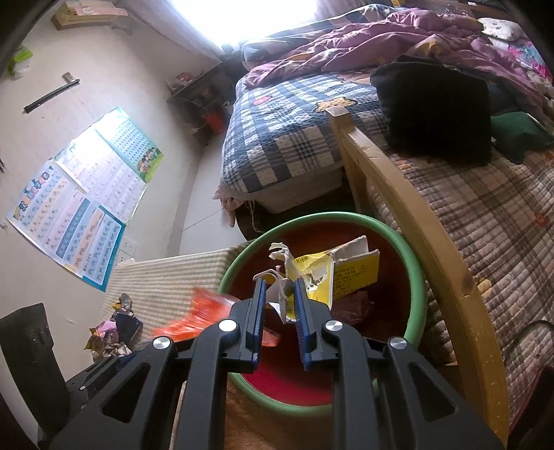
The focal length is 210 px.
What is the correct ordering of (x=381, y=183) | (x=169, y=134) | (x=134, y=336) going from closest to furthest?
(x=381, y=183) < (x=134, y=336) < (x=169, y=134)

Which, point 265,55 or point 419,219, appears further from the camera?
point 265,55

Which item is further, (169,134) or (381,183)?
(169,134)

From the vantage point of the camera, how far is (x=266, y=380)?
0.667 feet

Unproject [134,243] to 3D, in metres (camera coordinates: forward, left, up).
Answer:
(0.959, 0.764, -0.052)

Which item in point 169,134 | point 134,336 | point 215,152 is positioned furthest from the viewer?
point 215,152

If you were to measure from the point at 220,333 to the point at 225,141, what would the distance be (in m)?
0.594

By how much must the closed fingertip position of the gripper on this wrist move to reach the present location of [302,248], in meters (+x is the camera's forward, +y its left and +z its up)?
(0.180, -0.035, 0.016)

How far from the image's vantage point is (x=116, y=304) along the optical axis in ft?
1.292

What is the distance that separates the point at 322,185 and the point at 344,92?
0.265 metres

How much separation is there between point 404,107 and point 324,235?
28.1 centimetres

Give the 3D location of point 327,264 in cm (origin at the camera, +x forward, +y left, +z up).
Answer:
(14.8, -3.5, -2.2)

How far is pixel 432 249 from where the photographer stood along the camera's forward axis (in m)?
0.137

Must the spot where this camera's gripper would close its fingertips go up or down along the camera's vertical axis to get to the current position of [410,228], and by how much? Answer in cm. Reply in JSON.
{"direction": "up", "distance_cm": 4.2}

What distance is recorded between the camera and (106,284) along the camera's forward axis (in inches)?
27.70

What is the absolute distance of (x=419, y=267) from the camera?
16.2cm

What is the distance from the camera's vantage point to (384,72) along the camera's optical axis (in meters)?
0.285

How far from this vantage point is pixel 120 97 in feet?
3.476

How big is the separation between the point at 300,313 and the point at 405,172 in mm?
335

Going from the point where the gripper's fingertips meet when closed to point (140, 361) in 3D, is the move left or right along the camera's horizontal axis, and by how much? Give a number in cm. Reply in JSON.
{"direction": "left", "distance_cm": 4.9}

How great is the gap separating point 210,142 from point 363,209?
2.238 metres

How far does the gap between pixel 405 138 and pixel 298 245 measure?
11.54 inches

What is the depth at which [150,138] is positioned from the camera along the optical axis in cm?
134.4

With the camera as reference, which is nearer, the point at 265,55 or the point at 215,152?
the point at 265,55

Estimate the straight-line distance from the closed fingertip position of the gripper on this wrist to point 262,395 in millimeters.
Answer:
137

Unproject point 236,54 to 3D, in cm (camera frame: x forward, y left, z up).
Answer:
(154.9, 41.4, 180.5)

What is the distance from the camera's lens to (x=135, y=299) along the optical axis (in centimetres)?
42.4
